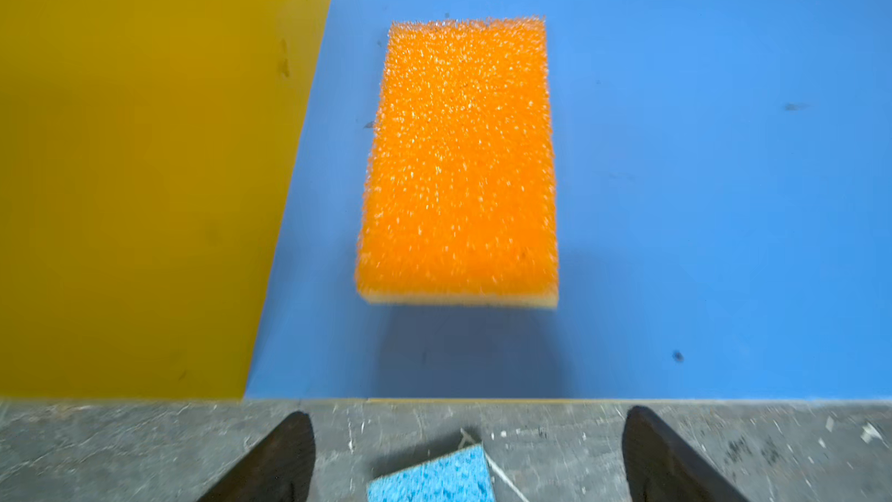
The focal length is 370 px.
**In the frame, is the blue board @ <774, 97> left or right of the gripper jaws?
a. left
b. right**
b. right

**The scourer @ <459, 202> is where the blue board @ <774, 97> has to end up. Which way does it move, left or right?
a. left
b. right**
a. left

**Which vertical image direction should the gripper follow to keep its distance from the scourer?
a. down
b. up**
a. down

